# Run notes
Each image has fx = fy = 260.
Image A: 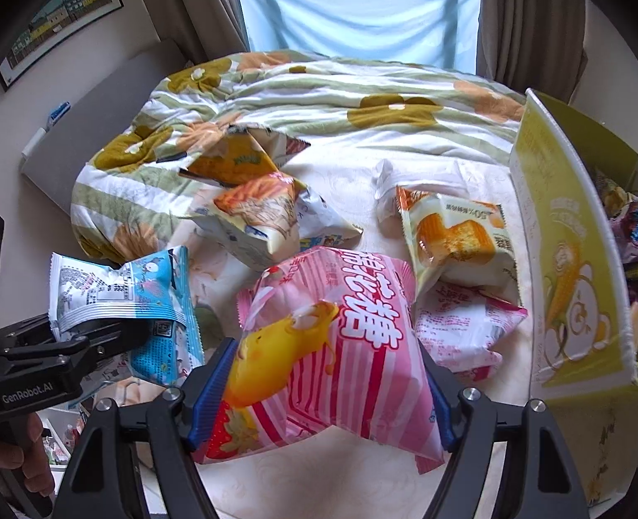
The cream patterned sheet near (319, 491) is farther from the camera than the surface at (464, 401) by 7.2 cm.
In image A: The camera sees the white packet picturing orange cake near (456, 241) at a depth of 15.9 cm.
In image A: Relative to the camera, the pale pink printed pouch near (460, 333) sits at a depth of 13.9 cm.
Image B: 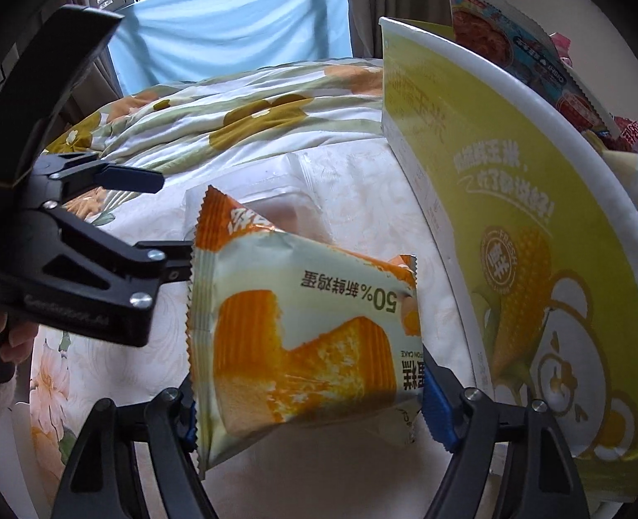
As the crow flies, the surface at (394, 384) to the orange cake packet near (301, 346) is 3.6 cm.
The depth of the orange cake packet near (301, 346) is 6.7 cm.
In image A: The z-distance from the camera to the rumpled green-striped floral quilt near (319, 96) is 72.1 cm.
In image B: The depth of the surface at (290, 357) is 6.4 cm.
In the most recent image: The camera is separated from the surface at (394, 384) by 7.5 cm.
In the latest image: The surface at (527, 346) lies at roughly 6.9 cm from the camera.
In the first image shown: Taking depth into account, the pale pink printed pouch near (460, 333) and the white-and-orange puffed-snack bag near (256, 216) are 15.0 cm apart.
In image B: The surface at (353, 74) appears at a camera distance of 64.5 cm.
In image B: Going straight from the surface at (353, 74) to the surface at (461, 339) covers 81.7 cm.
